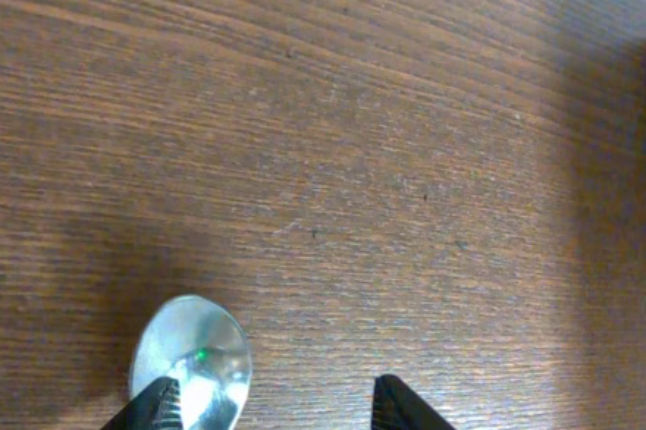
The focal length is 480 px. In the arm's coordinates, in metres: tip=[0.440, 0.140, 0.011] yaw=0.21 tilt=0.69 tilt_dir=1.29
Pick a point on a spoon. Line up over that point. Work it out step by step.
Spoon: pixel (194, 367)
Spot straight below the gripper: (255, 390)
Error right in the image: about -0.014 m
Error up in the image: about 0.006 m
Image right, in the arm's axes = (cos(yaw), sin(yaw)) = (cos(0.21), sin(0.21)) = (0.978, 0.208)
Image up, in the arm's axes = (-sin(yaw), cos(yaw)) = (-0.208, 0.978)
Move = error right * image right + error up * image up = -0.014 * (0.978, 0.208) + 0.006 * (-0.208, 0.978) = (-0.015, 0.003) m
Target = tip + move = (0.440, 0.140) + (-0.015, 0.003) = (0.425, 0.143) m
Distance to move = sqrt((-0.015)^2 + 0.003^2) = 0.015 m
Lined up before the move (within 0.02 m)? 0.015 < 0.02, so yes
